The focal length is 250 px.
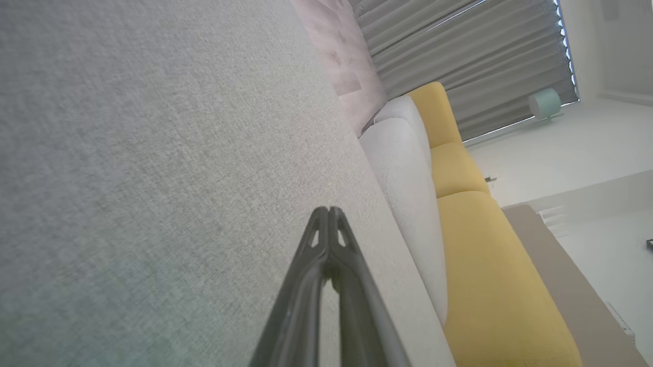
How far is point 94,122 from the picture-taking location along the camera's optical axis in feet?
0.331

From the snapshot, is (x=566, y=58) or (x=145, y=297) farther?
(x=566, y=58)

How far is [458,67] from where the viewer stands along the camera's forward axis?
9.552 feet

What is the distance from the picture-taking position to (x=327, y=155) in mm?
262

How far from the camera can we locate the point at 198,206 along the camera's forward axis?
0.129 meters

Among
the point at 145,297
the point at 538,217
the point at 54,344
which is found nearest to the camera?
the point at 54,344

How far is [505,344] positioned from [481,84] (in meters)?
3.111

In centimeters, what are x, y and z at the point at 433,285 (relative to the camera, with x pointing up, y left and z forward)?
(-26.5, -31.4, 72.7)

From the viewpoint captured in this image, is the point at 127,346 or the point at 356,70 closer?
the point at 127,346

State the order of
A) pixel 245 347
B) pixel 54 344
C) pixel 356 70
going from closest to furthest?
pixel 54 344
pixel 245 347
pixel 356 70

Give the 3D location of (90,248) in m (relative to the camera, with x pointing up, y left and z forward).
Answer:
(-0.020, 0.089, 0.091)

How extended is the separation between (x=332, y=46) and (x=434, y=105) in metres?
1.251

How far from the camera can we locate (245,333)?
0.433 feet

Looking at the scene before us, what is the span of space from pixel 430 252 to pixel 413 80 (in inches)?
117.28

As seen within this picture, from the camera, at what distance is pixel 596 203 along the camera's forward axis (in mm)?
1491

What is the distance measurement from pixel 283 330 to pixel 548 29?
12.437 feet

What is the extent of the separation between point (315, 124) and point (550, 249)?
153.0 centimetres

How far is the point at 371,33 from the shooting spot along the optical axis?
119.77 inches

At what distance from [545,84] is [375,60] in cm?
193.8

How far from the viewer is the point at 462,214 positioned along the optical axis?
135.0cm

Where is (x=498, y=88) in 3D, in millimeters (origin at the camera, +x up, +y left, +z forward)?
(1252, -2015, 2865)

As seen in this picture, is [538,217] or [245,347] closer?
[245,347]

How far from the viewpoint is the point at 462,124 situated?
3.166 metres
